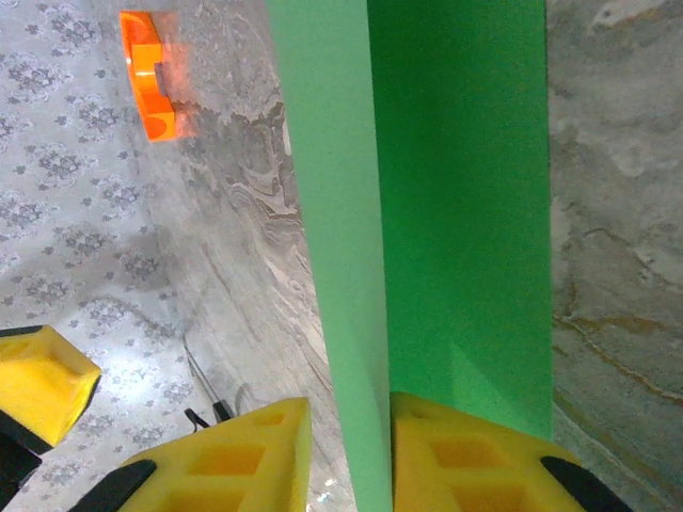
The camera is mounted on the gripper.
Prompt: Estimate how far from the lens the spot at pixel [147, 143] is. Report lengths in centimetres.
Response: 45.6

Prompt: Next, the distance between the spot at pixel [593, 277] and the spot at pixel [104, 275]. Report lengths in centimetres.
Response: 69.7

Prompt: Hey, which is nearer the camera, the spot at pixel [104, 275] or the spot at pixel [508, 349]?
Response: spot at pixel [508, 349]

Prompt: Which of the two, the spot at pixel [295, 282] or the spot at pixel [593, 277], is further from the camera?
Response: spot at pixel [295, 282]

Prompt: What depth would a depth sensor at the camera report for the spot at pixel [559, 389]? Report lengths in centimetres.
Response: 8.5

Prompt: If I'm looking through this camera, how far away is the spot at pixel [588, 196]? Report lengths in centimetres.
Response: 6.9

